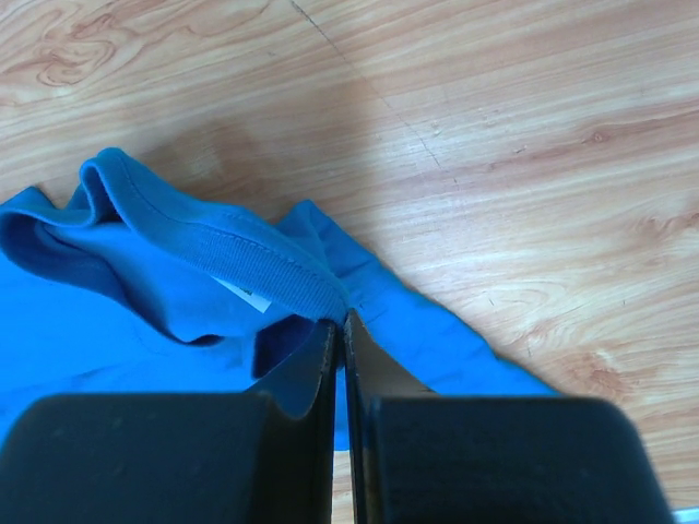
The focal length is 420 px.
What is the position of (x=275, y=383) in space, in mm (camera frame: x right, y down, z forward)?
(-13, 24, 81)

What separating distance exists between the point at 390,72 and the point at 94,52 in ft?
0.497

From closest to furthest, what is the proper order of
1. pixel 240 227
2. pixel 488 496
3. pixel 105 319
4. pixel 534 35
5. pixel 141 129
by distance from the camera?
pixel 488 496 → pixel 240 227 → pixel 534 35 → pixel 141 129 → pixel 105 319

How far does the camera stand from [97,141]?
8.94 inches

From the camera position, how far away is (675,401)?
0.258m

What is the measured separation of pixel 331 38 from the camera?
20.6 centimetres

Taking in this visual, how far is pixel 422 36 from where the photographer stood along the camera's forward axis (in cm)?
20.4

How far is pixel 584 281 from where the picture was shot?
237 mm

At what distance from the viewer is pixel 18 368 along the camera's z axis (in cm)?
26.1

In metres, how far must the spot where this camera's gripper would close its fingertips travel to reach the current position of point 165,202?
0.081

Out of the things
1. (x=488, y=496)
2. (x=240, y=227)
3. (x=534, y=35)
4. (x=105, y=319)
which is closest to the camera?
(x=488, y=496)

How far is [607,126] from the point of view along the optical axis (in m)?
0.212

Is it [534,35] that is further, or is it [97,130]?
[97,130]

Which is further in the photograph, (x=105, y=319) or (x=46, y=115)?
(x=105, y=319)

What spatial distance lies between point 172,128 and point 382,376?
0.194m

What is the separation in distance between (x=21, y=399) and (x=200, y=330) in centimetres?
15.5

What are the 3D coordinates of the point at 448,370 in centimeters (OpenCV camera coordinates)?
(6.2, 6.7, 25.4)

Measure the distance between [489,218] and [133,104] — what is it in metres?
0.199

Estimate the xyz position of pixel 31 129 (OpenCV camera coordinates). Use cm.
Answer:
(-17.0, -7.1, 22.7)

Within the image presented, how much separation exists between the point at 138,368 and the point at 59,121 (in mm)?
150

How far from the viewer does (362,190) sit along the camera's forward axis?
228mm

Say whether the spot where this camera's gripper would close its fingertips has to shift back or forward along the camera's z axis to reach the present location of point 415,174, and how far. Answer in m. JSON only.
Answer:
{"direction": "forward", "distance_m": 0.075}

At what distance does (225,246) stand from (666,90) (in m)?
0.222

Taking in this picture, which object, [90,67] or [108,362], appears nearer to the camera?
[90,67]

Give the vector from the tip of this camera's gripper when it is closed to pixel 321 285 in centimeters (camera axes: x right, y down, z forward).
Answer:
(-0.7, -1.1, -0.2)

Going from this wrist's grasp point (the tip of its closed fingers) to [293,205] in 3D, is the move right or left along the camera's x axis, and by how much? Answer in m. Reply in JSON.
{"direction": "left", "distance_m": 0.027}

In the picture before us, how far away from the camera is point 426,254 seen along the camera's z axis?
9.35 inches
